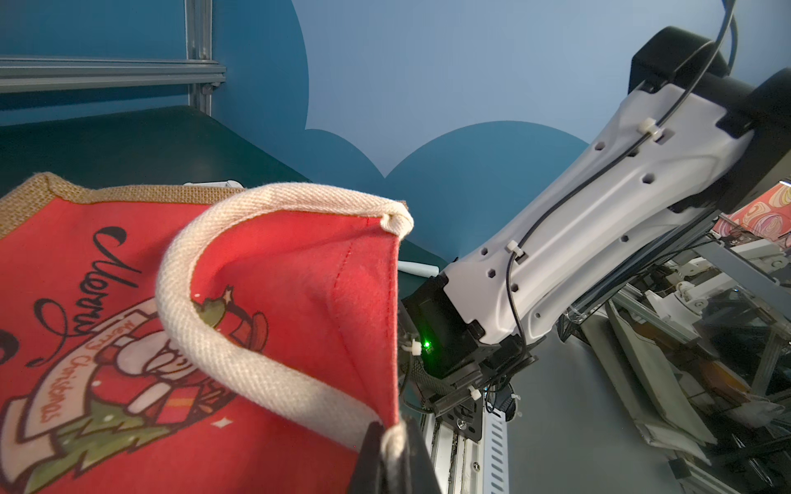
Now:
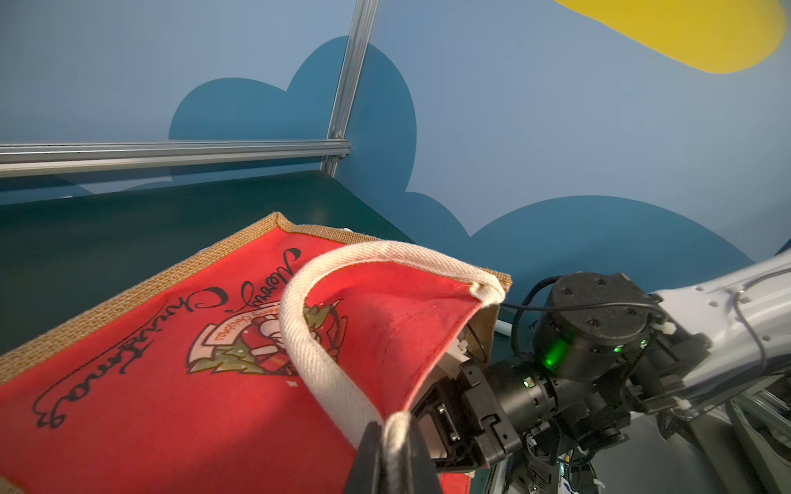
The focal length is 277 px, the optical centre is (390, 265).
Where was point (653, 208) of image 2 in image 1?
[553, 130]
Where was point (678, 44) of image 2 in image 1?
out of view
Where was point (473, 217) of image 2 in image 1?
[386, 153]
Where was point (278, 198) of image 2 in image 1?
[123, 148]
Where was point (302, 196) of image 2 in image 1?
[162, 143]
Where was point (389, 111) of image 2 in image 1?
[265, 19]
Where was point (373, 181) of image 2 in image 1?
[263, 118]
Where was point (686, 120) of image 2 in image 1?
[583, 29]
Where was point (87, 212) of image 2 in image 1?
out of view
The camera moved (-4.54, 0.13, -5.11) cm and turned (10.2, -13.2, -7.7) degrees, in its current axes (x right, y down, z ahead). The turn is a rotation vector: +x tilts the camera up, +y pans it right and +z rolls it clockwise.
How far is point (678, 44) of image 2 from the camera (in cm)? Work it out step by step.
In image 1: out of view, so can't triangulate
Depth by eye ≈ 41.5 cm
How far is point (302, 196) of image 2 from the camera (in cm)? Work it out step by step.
In image 1: (162, 143)
Lens distortion: small
Without the rotation = (162, 143) rotated by (-10.2, 13.2, 7.7) degrees = (274, 190)
Disparity in x = 274 - 302 = -28 px
Pixels from centre = 274 - 390 = -116 px
Depth = (focal length * move right - pixels from centre * move ahead) / disparity = (277 * (-4.54) - (-116) * (-5.11)) / (-28) = (-1257.58 - 592.76) / (-28) = -1850.34 / (-28) = 66.1 cm
